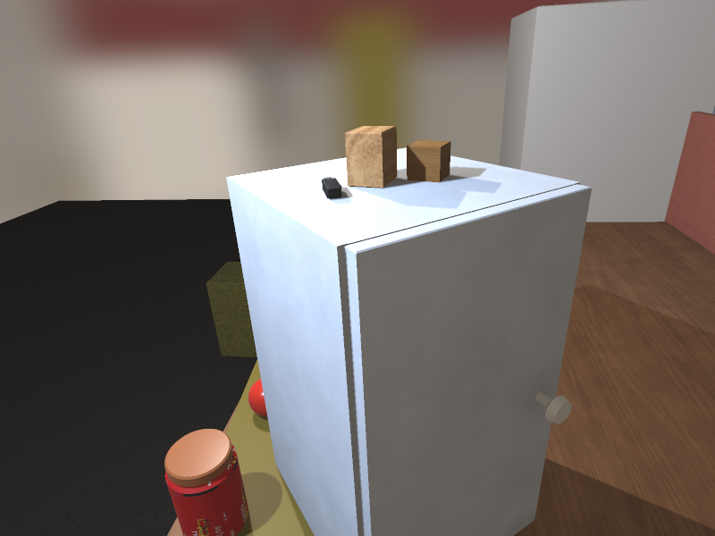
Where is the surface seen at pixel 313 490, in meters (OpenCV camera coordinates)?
(-0.048, 0.244, 0.491)

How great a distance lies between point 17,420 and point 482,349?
8.151ft

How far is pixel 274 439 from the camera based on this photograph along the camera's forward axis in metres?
0.60

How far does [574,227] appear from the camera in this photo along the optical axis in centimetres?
37.9

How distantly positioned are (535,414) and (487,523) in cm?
13.4

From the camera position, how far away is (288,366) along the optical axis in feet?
1.47

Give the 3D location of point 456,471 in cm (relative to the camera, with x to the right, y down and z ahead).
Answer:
(9.1, 18.7, 41.3)

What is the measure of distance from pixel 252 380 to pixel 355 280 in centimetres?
60.4

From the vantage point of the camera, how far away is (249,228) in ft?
1.45

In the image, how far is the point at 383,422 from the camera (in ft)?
1.10

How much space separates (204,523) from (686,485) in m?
0.60

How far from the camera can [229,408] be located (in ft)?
6.84

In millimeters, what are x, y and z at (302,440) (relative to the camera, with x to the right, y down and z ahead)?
(-58, 183, 476)

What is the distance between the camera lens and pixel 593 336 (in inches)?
35.16

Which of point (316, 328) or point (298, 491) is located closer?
point (316, 328)

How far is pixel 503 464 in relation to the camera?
1.496 feet

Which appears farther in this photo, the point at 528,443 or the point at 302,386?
the point at 528,443

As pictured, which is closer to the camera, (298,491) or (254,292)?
(254,292)

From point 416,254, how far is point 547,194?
0.458 ft

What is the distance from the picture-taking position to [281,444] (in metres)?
0.58

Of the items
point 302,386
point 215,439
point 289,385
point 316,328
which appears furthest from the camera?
point 215,439

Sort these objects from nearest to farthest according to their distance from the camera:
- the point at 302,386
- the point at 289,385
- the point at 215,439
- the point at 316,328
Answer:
the point at 316,328, the point at 302,386, the point at 289,385, the point at 215,439

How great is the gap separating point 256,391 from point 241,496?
0.18 metres
